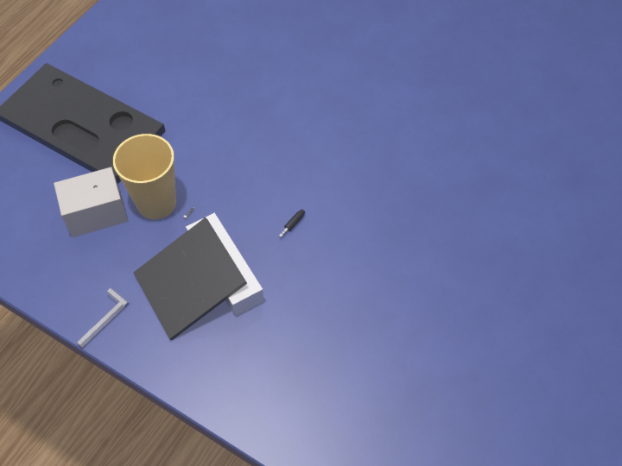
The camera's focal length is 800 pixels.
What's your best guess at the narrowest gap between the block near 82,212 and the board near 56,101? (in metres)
0.008 m
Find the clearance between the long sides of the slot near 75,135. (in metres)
0.030 m
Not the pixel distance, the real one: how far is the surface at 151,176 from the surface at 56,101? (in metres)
0.180 m
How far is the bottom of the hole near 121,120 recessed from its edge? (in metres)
0.010 m
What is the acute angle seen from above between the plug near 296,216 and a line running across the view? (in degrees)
53°
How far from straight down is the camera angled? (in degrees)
31°
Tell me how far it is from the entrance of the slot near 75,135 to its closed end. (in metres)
0.008 m
